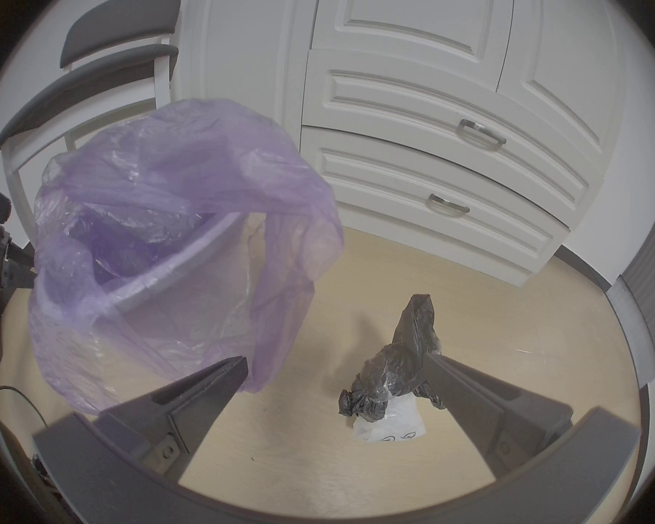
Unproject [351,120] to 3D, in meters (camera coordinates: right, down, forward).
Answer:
(0.051, -0.313, 0.361)

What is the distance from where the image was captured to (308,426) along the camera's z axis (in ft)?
0.693

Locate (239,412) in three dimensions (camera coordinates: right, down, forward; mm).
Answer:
(-127, 212, 211)

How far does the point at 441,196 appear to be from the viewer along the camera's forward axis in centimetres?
40.3

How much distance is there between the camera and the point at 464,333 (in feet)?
1.121

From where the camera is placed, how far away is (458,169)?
13.61 inches

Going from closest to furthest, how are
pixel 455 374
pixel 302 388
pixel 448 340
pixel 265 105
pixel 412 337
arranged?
1. pixel 455 374
2. pixel 412 337
3. pixel 302 388
4. pixel 448 340
5. pixel 265 105

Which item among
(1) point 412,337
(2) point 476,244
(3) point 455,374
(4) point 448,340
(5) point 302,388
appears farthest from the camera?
(2) point 476,244

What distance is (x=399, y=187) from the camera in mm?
428

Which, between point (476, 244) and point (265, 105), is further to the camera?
point (476, 244)

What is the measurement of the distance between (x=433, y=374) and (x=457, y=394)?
0.022 metres

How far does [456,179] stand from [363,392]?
1.505 ft

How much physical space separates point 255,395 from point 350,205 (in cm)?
48.1

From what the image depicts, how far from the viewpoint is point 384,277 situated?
17.20 inches

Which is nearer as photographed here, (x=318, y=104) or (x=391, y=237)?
(x=318, y=104)

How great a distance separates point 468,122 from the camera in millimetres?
272

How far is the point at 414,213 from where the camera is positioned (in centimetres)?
45.8

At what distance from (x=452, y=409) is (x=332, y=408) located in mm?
233

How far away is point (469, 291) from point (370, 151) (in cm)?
43.9

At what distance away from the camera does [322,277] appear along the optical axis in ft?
1.370

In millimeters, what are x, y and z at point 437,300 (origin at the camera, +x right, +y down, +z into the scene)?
(258, 89, 401)

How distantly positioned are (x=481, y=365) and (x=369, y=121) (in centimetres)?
56.5

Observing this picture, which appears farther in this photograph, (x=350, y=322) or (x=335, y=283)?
(x=335, y=283)
